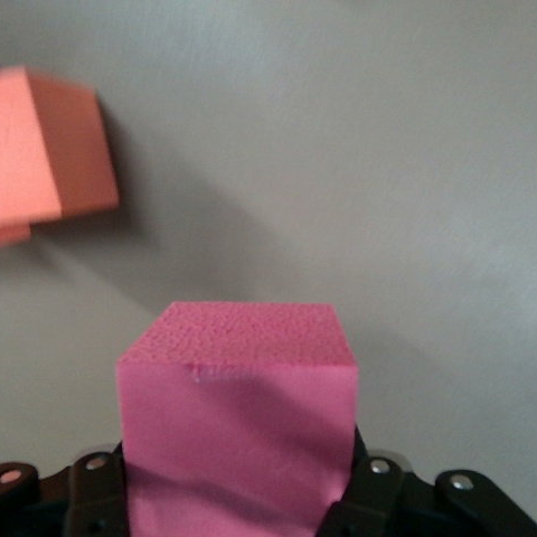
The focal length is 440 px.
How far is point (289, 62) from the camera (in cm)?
22.2
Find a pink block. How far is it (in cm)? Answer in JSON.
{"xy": [236, 392], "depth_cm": 10.7}
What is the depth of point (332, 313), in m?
0.153
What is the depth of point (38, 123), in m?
0.184
